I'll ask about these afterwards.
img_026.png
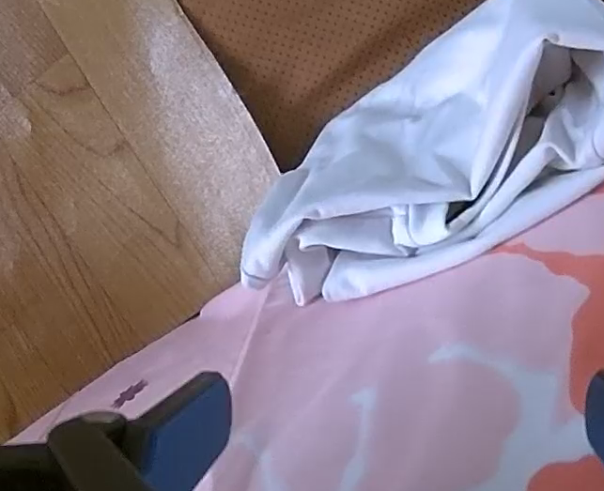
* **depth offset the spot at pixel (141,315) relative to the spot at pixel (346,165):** 203 mm
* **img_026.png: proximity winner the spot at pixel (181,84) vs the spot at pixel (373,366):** the spot at pixel (373,366)
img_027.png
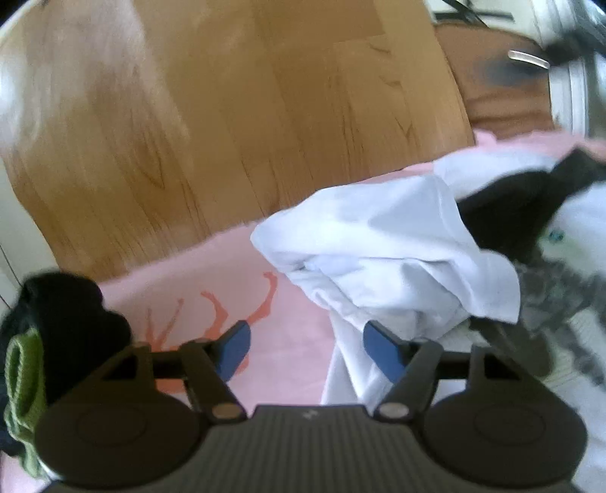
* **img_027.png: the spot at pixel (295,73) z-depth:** 327 mm
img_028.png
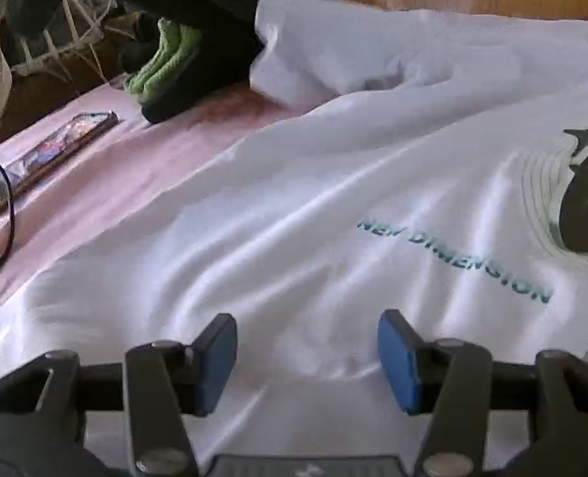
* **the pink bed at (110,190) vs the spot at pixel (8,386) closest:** the spot at pixel (8,386)
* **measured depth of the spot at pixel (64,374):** 78 mm
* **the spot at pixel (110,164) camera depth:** 387 mm
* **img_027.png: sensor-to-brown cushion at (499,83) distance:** 337 mm
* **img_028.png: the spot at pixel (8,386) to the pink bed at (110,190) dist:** 299 mm
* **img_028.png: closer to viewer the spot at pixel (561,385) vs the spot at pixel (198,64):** the spot at pixel (561,385)
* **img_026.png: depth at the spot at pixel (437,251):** 288 mm
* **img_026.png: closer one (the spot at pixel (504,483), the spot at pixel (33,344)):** the spot at pixel (504,483)
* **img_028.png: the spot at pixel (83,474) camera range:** 51 mm
